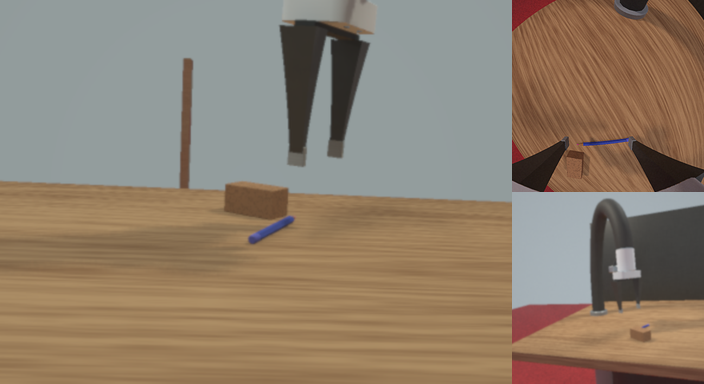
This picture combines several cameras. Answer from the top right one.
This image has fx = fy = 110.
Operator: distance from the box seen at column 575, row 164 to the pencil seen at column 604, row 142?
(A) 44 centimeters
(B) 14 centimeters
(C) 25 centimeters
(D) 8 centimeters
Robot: (D)
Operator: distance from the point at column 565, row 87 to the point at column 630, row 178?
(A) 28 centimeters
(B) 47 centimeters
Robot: (A)
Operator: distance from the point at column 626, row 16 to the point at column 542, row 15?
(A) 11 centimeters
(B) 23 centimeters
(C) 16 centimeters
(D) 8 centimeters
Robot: (B)
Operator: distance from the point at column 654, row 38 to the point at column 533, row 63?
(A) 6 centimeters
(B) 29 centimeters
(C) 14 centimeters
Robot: (B)
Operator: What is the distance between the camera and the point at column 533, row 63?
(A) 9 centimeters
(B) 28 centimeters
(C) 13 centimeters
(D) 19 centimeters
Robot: (D)
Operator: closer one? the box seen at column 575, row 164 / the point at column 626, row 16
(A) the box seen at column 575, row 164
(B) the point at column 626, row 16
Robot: (A)
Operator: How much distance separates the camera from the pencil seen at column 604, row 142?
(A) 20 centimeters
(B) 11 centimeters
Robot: (A)
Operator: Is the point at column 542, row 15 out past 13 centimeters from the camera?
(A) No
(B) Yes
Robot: (B)
